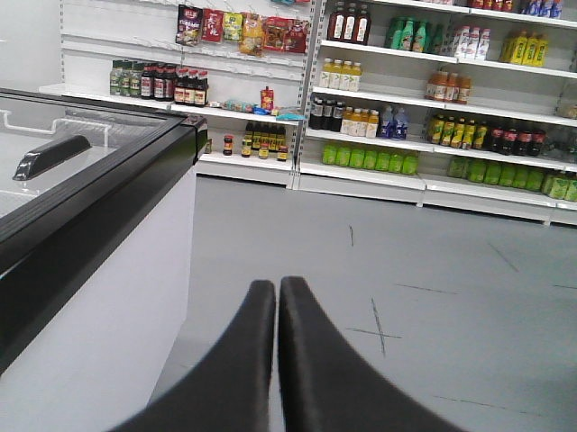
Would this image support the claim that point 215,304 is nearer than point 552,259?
Yes

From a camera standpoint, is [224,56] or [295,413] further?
[224,56]

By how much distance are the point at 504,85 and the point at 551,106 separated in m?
0.389

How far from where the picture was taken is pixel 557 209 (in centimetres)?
309.9

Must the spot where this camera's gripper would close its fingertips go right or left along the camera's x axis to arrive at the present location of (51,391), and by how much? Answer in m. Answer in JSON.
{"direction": "left", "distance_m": 0.225}

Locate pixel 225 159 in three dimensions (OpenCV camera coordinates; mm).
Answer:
(-373, -262, 3115)

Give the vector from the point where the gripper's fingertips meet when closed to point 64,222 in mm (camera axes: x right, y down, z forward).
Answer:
(-191, -7, 279)

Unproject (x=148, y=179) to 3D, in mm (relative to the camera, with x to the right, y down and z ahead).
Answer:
(-182, -24, 620)

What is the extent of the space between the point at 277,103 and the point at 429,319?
6.749 feet

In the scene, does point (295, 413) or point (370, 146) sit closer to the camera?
point (295, 413)

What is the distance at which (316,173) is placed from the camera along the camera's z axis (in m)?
3.097

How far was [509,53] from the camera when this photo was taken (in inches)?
116.87

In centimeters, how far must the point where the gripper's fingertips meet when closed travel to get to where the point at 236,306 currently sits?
166.1

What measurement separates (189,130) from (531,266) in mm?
2258

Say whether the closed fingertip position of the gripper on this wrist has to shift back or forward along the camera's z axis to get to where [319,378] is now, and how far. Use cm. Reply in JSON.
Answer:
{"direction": "back", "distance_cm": 4.7}

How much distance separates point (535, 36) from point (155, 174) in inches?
120.63

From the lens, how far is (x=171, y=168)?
73.7cm

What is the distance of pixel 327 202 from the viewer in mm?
2960

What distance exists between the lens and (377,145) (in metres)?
3.218

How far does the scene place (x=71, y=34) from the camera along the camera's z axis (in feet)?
10.539

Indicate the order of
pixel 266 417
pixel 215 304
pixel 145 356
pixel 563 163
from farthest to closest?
pixel 563 163
pixel 215 304
pixel 145 356
pixel 266 417

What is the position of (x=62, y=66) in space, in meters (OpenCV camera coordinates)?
(-1.593, -0.966, 3.306)

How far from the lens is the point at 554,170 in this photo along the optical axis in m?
3.181

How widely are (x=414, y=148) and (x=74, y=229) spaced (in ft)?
9.511

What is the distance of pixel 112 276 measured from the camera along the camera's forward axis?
1.870 feet

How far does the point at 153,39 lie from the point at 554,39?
2.759 meters

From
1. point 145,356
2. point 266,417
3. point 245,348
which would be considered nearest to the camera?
point 266,417
